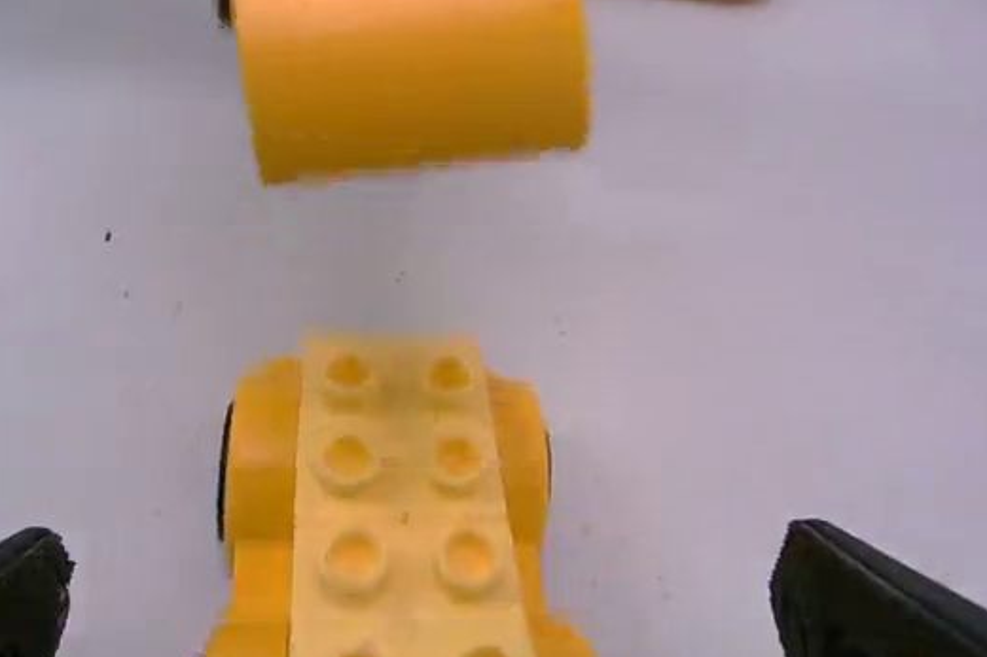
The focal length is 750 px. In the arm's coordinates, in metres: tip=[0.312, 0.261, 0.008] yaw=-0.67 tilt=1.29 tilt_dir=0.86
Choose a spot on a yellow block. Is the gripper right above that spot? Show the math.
Yellow block: pixel (408, 2)
Going straight down, the gripper lands at: (417, 600)
Error right in the image ≈ -0.009 m
Error up in the image ≈ 0.023 m
Image right, in the arm's axes = (cos(yaw), sin(yaw)) = (cos(-0.67), sin(-0.67)) = (0.784, -0.621)
Image up, in the arm's axes = (-sin(yaw), cos(yaw)) = (0.621, 0.784)
Move = error right × image right + error up × image up = -0.009 × (0.784, -0.621) + 0.023 × (0.621, 0.784) = (0.007, 0.024) m
New position = tip + move = (0.312, 0.261) + (0.007, 0.024) = (0.319, 0.285) m
Distance to move = √(0.007² + 0.024²) = 0.025 m
Lined up (within 0.02 m)? 0.025 ≥ 0.02, so no
